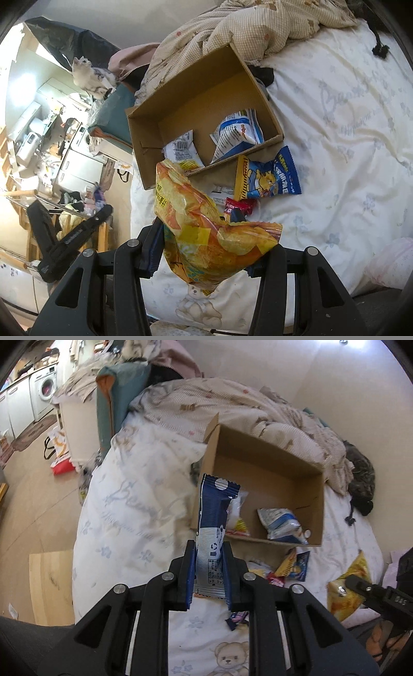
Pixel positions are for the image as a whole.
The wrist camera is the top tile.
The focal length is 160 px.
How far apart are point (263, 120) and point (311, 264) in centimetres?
27.3

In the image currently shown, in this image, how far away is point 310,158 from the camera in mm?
207

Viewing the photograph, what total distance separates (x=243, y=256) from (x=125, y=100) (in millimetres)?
923

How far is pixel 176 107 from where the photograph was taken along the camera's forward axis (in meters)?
0.369

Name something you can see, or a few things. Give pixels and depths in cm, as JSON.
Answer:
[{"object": "blue bear-print packet", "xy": [268, 175], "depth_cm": 23.3}, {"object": "yellow chip bag", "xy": [201, 233], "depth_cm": 7.7}]

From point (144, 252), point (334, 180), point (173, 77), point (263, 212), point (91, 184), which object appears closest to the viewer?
point (144, 252)

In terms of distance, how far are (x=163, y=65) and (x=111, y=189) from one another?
190.0 cm

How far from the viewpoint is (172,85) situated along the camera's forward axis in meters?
0.284

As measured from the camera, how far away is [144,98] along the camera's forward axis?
751 mm

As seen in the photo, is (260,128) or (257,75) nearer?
(260,128)

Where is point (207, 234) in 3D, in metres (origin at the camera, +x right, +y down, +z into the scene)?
(0.003, 0.031, 0.075)

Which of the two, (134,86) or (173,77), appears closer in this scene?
(173,77)

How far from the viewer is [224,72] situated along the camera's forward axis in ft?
0.921

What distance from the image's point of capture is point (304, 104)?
0.236 m

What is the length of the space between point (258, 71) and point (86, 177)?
2786 millimetres

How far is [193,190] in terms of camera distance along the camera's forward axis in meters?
0.097

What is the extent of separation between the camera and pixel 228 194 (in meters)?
0.276

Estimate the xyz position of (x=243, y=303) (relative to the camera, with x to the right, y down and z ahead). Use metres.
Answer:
(0.069, 0.206, 0.179)
